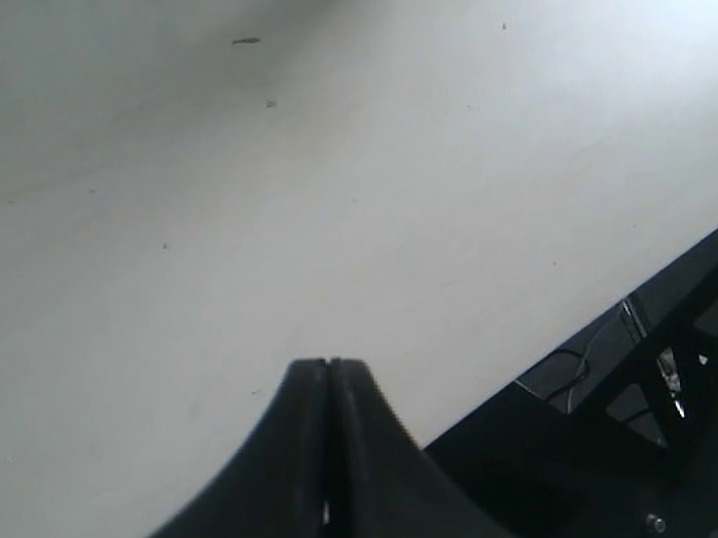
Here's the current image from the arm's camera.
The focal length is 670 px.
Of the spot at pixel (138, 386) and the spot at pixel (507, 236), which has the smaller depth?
spot at pixel (138, 386)
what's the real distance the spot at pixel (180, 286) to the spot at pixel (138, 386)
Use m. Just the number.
0.046
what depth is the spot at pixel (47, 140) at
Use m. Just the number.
0.280
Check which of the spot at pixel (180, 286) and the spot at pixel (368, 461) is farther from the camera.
spot at pixel (180, 286)
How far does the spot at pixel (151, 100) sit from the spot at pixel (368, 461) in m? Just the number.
0.254
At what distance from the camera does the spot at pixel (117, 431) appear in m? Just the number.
0.285
